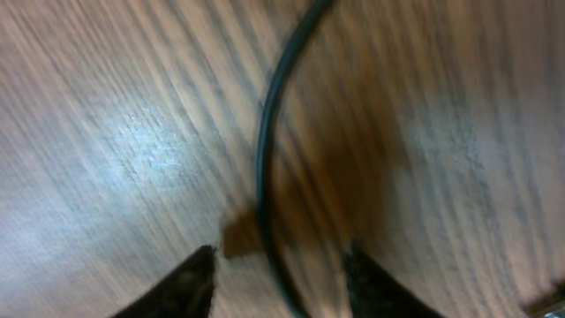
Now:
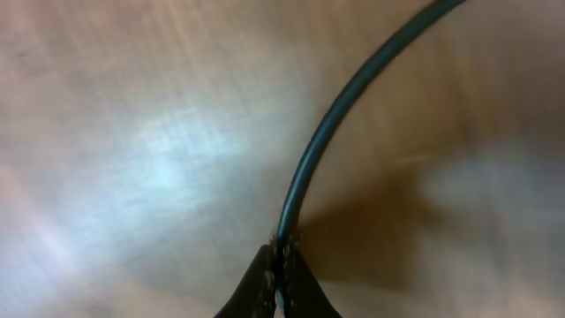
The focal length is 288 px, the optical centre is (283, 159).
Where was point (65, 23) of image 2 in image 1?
out of view
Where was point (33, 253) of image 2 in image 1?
out of view
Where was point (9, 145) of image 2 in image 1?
out of view
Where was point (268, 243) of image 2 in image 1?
on the gripper
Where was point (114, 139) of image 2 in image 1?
out of view
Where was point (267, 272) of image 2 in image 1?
on the gripper
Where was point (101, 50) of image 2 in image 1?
out of view
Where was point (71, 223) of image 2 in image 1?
out of view
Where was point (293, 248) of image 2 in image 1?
on the gripper
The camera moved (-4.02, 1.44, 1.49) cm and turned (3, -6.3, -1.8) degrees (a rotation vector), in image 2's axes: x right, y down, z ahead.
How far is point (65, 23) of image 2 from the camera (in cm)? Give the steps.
In image 1: out of view, so can't triangulate
Depth by eye ~ 9.2 cm
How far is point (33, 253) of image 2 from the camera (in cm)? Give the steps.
In image 1: out of view, so can't triangulate
Depth by eye ~ 13.2 cm
